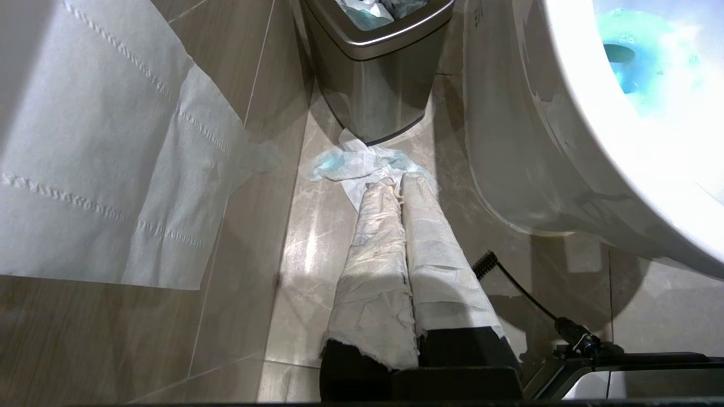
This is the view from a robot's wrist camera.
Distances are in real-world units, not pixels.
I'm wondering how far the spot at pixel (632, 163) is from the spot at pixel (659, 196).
It's about 3.3 cm.
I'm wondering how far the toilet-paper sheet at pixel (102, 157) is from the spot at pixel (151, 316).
It's about 23.9 cm.
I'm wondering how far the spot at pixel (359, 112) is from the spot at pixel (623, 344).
It's about 65.3 cm.
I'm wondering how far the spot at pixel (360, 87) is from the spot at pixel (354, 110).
It's about 8.1 cm.
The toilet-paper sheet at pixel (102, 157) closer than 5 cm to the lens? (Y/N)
N
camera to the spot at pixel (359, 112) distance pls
Estimated at 62.4 cm.
